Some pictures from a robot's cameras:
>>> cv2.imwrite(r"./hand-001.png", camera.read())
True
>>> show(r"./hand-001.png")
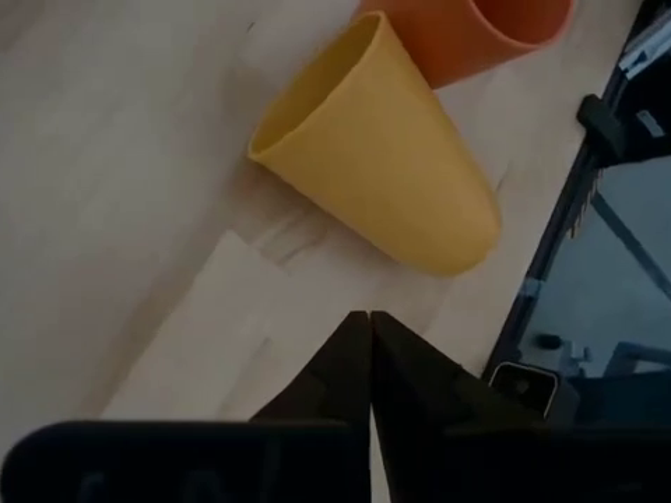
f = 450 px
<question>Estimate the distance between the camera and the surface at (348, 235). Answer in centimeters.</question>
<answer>26.2 centimetres</answer>
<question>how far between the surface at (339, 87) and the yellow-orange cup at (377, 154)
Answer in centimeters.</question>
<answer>3.1 centimetres</answer>
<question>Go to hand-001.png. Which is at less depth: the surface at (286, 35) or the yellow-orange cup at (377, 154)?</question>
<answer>the yellow-orange cup at (377, 154)</answer>
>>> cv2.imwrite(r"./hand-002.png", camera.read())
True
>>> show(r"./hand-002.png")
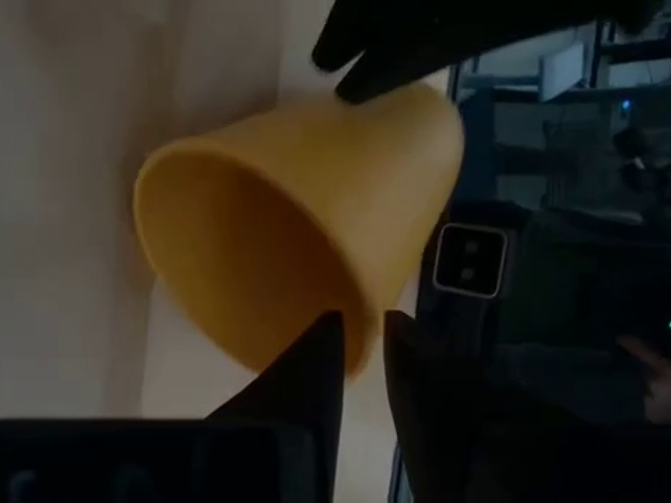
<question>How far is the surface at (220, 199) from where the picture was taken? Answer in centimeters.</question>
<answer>16.0 centimetres</answer>
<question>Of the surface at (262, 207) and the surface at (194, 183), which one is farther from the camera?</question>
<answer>the surface at (262, 207)</answer>
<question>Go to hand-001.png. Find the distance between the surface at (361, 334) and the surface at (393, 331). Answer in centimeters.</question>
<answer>0.7 centimetres</answer>
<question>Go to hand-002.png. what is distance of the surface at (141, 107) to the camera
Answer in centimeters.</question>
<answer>14.5 centimetres</answer>
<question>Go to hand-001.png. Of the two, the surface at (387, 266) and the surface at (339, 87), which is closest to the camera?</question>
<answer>the surface at (339, 87)</answer>
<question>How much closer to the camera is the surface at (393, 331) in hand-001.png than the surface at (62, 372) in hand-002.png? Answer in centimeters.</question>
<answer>4.5 centimetres</answer>
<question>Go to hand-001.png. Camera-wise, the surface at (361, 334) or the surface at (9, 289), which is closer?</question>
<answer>the surface at (361, 334)</answer>
